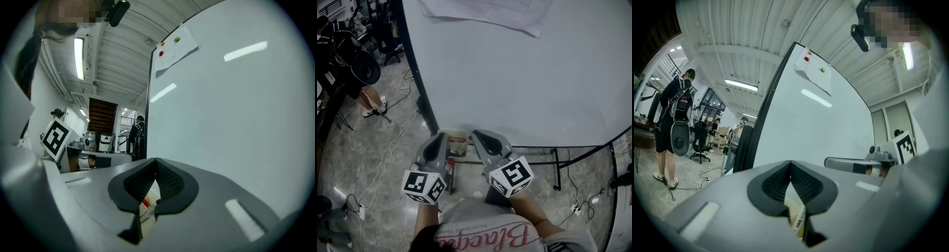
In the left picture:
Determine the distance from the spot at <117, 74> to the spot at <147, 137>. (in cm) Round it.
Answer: Around 222 cm
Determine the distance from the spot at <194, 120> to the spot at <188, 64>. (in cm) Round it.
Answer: Around 15 cm
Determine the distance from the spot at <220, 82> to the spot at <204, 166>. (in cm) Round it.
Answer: Around 14 cm
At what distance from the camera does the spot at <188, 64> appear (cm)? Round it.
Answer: Around 15 cm
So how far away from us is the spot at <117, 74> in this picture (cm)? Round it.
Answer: Around 163 cm
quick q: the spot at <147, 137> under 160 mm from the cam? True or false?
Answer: False
